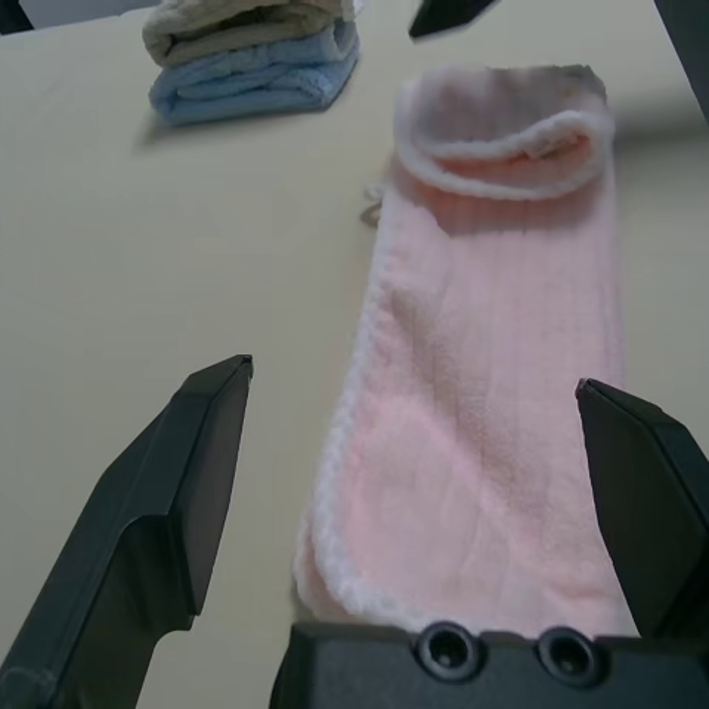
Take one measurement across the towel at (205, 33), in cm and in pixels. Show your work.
Real span: about 12.7 cm
Edges: (142, 33), (315, 33)
Span in pixels = 315 - 142 = 173 px
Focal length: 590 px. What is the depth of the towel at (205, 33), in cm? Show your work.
Depth = focal length * real span / span in pixels = 590 * 12.7 / 173 = 43.3 cm
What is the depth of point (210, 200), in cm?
39.2
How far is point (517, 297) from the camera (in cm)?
26.0
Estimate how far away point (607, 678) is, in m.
0.058
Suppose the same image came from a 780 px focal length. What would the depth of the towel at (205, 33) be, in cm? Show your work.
Depth = focal length * real span / span in pixels = 780 * 12.7 / 173 = 57.3 cm
